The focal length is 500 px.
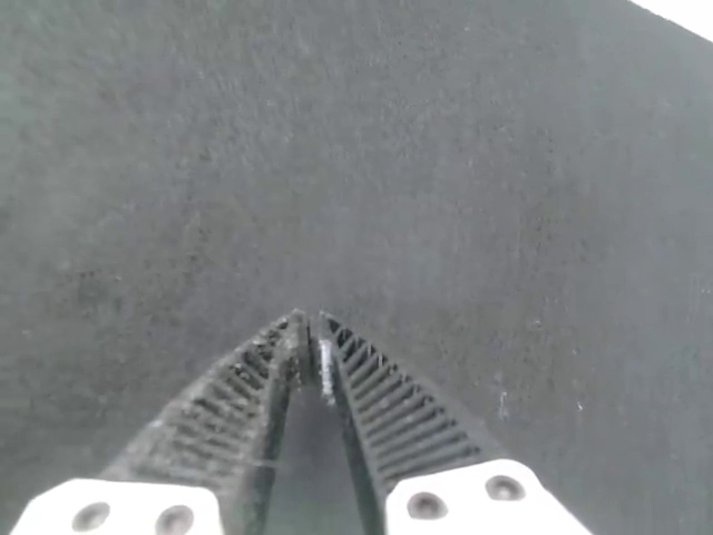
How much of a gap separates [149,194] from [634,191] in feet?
0.534

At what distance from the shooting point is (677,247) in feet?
0.603

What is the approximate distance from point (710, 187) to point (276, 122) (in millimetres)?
164

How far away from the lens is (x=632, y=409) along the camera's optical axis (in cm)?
16.9

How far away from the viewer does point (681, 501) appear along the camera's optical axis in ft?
0.552

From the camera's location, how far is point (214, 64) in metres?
0.149

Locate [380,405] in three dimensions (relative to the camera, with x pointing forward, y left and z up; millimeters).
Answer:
(99, -6, -29)

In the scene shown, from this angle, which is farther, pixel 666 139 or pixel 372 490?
pixel 666 139

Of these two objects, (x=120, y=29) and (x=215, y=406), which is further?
(x=120, y=29)

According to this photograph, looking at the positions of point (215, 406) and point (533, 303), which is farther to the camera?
point (533, 303)

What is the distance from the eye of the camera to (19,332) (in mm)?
125

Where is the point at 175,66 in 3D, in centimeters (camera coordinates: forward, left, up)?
(14.6, 5.0, 5.5)

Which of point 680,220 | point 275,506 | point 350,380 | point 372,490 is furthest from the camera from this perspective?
point 680,220

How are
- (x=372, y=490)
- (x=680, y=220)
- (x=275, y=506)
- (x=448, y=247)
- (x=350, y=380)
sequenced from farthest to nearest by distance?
(x=680, y=220)
(x=448, y=247)
(x=275, y=506)
(x=350, y=380)
(x=372, y=490)

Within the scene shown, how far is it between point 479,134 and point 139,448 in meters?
0.136

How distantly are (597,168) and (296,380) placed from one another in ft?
0.427

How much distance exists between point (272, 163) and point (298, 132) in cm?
1.3

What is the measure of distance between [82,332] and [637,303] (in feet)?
0.569

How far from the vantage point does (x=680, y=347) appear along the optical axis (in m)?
0.177

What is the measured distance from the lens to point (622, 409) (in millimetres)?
168

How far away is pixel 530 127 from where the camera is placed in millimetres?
175

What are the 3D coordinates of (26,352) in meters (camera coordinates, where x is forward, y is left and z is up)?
(0.125, 0.080, -0.023)

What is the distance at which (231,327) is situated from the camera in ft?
0.454
